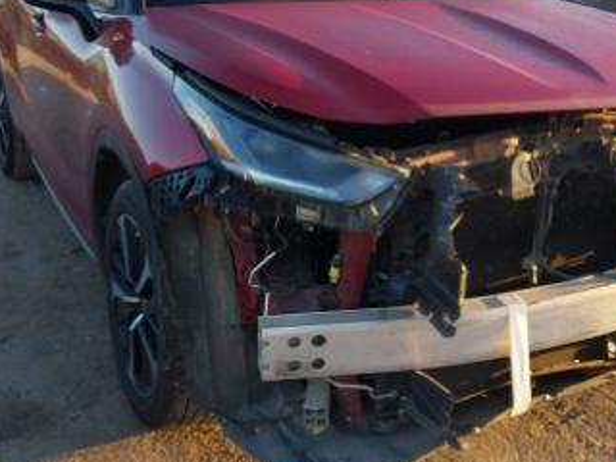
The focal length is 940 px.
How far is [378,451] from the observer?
2.73 metres

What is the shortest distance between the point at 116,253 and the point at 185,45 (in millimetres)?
872

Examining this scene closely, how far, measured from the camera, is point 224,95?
8.72 feet

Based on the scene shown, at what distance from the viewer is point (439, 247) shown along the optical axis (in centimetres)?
250

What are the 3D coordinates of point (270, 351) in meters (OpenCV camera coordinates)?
(-0.10, 0.31, 2.47)

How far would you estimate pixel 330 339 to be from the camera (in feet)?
8.13

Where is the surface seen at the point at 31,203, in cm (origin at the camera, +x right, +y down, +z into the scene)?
(-168, -17, 565)

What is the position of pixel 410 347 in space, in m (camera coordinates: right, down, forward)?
(0.27, 0.30, 2.54)

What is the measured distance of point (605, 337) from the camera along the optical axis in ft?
9.76

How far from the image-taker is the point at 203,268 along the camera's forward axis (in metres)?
2.68

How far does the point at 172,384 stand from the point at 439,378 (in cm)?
88

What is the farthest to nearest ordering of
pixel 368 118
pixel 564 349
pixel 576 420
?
pixel 576 420 → pixel 564 349 → pixel 368 118

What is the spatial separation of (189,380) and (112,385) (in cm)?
96

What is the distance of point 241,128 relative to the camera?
255 centimetres

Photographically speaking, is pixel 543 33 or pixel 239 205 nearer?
pixel 239 205

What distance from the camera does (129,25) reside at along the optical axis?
10.6 ft

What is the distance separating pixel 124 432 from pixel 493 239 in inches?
59.1

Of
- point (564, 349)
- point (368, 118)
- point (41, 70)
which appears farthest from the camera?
point (41, 70)

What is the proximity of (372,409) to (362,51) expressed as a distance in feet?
3.40

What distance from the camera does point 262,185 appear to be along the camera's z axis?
2456 mm

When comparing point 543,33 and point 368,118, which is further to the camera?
point 543,33

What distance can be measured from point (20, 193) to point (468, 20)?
3490 mm

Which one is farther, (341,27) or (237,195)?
(341,27)
